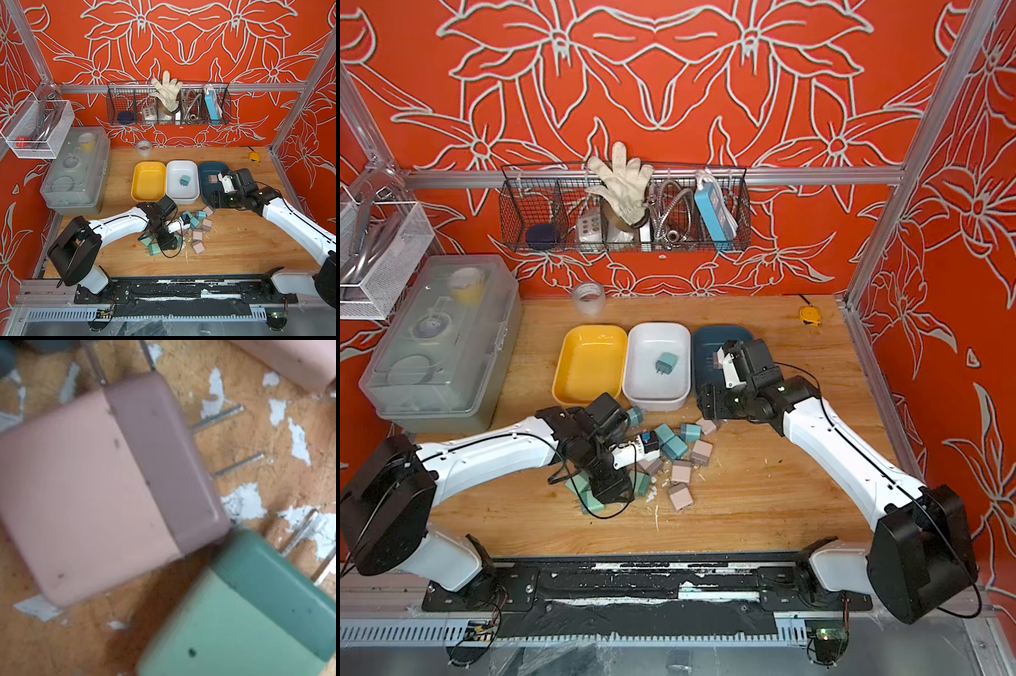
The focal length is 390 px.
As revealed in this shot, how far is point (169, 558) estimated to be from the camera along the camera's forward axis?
0.335 feet

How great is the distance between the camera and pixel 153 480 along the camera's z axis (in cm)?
10.0

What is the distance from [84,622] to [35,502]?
1.63 inches

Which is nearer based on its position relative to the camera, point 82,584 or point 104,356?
point 82,584

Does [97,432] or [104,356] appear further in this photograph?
[104,356]

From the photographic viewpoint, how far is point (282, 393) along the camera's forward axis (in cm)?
12.2

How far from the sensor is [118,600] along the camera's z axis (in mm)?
129

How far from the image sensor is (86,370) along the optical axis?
0.419ft

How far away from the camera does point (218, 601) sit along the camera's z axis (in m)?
0.10

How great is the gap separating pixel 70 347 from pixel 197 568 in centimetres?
6.5

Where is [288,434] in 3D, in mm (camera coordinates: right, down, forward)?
(37, -22, 122)

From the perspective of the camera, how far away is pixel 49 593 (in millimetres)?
105

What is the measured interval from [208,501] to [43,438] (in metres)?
0.04

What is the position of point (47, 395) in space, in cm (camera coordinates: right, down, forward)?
(-3.0, -2.8, 12.9)

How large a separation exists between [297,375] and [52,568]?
0.08 m

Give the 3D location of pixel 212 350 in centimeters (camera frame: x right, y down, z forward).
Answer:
(1.4, -4.4, 12.4)

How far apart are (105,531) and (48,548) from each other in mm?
12

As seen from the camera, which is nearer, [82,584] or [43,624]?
[82,584]

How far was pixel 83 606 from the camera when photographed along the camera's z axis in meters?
0.13

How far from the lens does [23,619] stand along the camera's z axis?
0.13 metres
